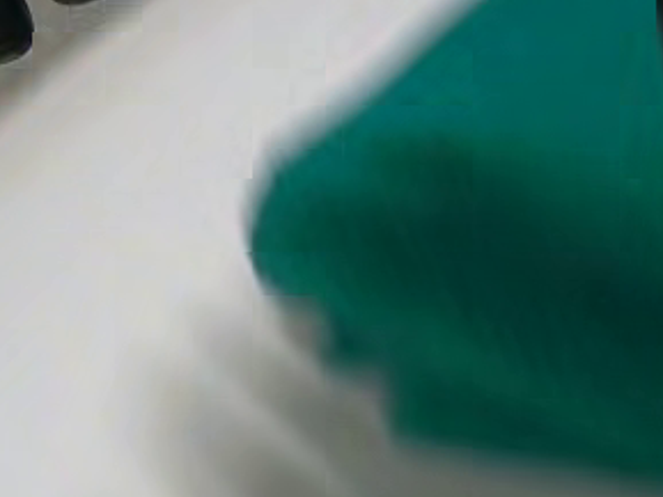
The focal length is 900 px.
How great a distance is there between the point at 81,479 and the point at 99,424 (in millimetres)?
23

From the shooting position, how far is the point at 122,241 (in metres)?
0.403

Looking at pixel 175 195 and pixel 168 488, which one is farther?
pixel 175 195

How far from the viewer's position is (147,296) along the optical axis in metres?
0.353

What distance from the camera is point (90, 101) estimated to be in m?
0.591

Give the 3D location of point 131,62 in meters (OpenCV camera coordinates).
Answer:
(-0.137, -0.127, 0.613)

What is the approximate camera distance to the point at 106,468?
286mm

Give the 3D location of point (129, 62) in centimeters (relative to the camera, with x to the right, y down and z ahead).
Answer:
(-13.9, -12.8, 61.6)

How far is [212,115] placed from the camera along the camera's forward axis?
45.9cm

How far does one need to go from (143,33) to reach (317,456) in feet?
1.595

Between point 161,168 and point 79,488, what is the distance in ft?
0.636

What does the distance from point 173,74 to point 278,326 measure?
293mm

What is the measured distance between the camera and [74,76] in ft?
2.199

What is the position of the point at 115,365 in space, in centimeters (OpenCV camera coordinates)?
(-7.8, 4.2, 32.8)

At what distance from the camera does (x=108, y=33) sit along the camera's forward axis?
0.702 meters

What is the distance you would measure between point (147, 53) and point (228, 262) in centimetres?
31.6

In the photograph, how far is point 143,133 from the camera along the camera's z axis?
1.610 feet

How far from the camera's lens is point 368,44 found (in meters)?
0.426

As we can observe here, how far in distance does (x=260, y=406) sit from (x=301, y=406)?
0.015 meters
